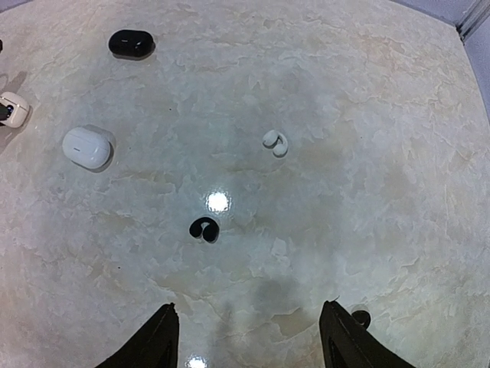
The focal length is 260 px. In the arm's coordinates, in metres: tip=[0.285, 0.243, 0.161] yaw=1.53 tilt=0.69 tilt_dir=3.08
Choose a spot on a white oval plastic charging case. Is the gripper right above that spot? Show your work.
White oval plastic charging case: pixel (86, 147)
Spot straight below the gripper: (246, 277)
Offset right in the picture ≈ -0.171 m
Offset up in the picture ≈ 0.129 m
Picture right, in the arm's axes = (cos(yaw), sin(yaw)) = (cos(1.53), sin(1.53)) = (0.041, 0.999)
Picture up, in the arm's axes = (-sin(yaw), cos(yaw)) = (-0.999, 0.041)
Move = offset right × picture right + offset up × picture up = -0.171 × (0.041, 0.999) + 0.129 × (-0.999, 0.041) = (-0.136, -0.166) m
New position = tip + move = (0.285, 0.243) + (-0.136, -0.166) = (0.149, 0.077) m
Distance to move = √((-0.136)² + (-0.166)²) = 0.215 m
Lined up (within 0.02 m)? 0.215 ≥ 0.02, so no
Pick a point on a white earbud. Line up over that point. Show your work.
White earbud: pixel (274, 141)
Spot straight below the gripper: (246, 277)
Offset right in the picture ≈ 0.031 m
Offset up in the picture ≈ 0.138 m
Picture right, in the arm's axes = (cos(yaw), sin(yaw)) = (cos(1.53), sin(1.53)) = (0.041, 0.999)
Picture up, in the arm's axes = (-sin(yaw), cos(yaw)) = (-0.999, 0.041)
Move = offset right × picture right + offset up × picture up = 0.031 × (0.041, 0.999) + 0.138 × (-0.999, 0.041) = (-0.137, 0.037) m
New position = tip + move = (0.285, 0.243) + (-0.137, 0.037) = (0.148, 0.280) m
Distance to move = √((-0.137)² + 0.037²) = 0.142 m
Lined up before the move (within 0.02 m)? 0.142 ≥ 0.02, so no
